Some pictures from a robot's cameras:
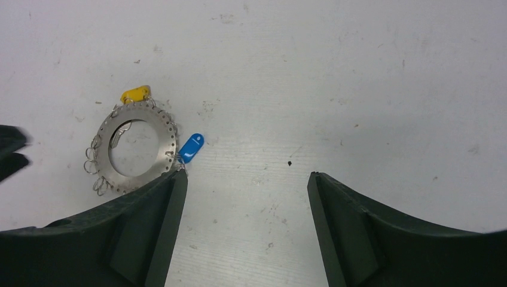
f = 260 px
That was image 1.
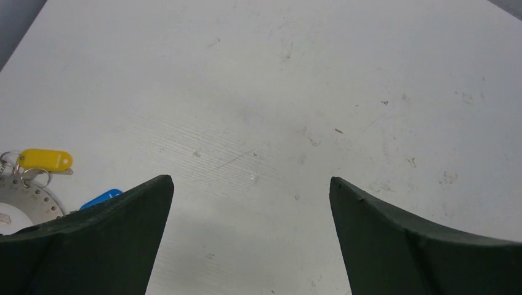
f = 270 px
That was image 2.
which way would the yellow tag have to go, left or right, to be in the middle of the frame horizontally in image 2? right
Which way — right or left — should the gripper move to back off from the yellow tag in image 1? right
